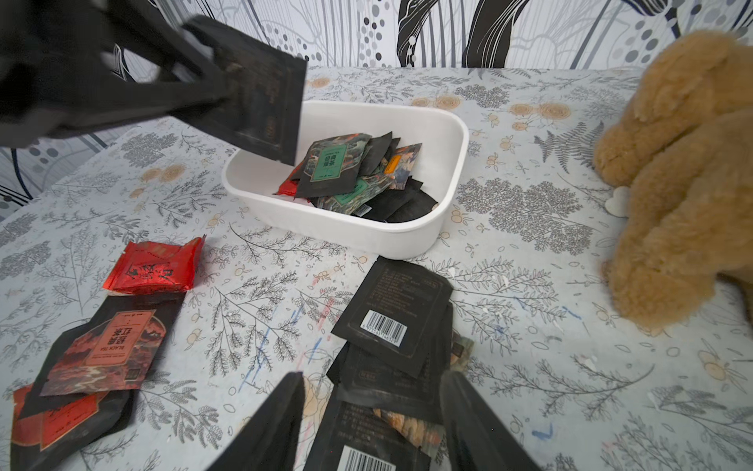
Need depth of the red sachet at 155,267 from the camera. Answer: 26.6 cm
Please tell me the depth of the white storage box as seen from the camera. Answer: 31.6 cm
I want to know how far the red sachet at 155,267 is from the white storage box at 255,175. Answer: 13.4 cm
Please, the length of the red sachet at 155,267? Answer: 8.9 cm
